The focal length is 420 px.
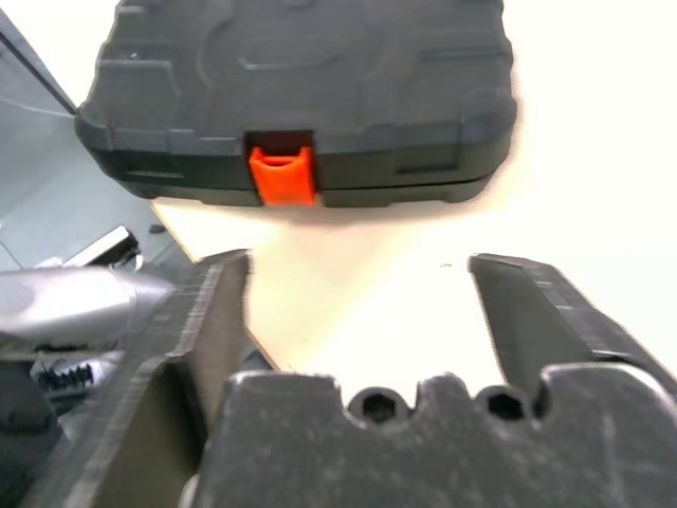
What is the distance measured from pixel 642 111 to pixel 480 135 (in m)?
0.132

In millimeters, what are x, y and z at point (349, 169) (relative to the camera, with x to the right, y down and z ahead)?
(7, -38, 200)

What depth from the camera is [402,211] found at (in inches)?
9.56

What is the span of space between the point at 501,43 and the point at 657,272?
0.138 m

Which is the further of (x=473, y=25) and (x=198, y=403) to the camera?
(x=473, y=25)

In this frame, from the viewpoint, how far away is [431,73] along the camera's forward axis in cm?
20.9

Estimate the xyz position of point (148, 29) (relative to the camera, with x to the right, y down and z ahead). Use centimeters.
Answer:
(-10.8, -12.8, 24.4)

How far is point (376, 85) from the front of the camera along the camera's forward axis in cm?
20.7

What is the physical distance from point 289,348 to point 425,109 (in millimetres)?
137

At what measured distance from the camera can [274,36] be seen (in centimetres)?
23.0

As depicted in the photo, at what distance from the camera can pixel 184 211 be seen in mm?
261

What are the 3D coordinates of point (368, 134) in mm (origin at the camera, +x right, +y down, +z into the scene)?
(16, -53, 195)

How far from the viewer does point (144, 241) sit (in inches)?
44.06

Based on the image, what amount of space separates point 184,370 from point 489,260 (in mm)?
71

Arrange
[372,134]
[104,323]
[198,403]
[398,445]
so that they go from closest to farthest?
[398,445] < [198,403] < [372,134] < [104,323]

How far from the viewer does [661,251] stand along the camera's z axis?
211 mm

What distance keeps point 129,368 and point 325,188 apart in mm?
156

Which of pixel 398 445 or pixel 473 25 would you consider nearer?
pixel 398 445

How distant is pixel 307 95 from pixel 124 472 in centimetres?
18.4

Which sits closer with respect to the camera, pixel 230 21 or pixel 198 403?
pixel 198 403

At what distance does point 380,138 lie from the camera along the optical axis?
7.65 inches

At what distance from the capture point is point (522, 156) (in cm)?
24.7

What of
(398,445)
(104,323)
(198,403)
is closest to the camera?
(398,445)
